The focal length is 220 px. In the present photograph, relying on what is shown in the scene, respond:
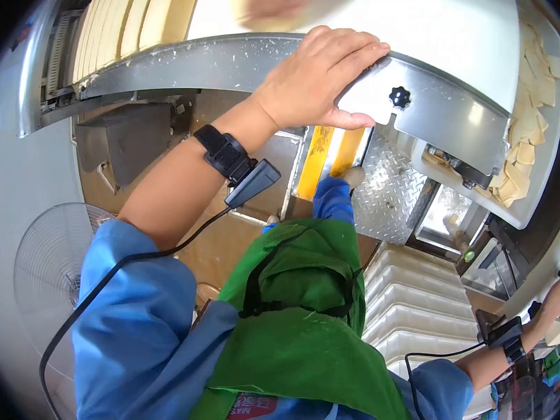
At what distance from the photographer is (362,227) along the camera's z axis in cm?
117.0

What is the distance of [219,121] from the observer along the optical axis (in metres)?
0.210

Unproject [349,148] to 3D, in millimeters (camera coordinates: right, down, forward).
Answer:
(342, -308, 1006)

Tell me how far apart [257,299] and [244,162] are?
9.75 inches

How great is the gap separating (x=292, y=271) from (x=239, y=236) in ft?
4.673

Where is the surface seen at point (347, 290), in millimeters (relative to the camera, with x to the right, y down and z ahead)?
(144, 174, 426)

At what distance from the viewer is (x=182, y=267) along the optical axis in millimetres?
220

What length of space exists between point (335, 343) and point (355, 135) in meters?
0.976

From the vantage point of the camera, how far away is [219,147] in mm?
204

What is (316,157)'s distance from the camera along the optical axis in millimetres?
1064

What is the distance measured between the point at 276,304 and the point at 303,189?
0.887 m

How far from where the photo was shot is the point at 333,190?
0.926m

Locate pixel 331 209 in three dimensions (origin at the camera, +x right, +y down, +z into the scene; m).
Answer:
(0.199, -0.001, 0.815)

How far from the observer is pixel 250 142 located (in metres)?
0.218

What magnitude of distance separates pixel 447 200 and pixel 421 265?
0.419 metres

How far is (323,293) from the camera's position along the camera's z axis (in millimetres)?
376

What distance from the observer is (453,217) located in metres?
0.996
